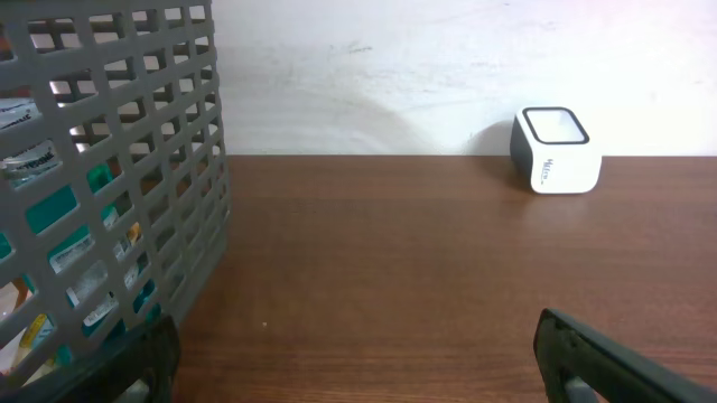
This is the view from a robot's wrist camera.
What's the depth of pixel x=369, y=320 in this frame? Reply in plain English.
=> I'd estimate 31.8 cm.
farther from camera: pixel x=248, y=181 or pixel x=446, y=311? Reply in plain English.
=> Pixel x=248, y=181 is further.
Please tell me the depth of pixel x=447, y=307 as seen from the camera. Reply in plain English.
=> Maybe 32.8 cm.
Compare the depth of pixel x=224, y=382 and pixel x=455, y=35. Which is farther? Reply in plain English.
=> Pixel x=455, y=35 is further away.
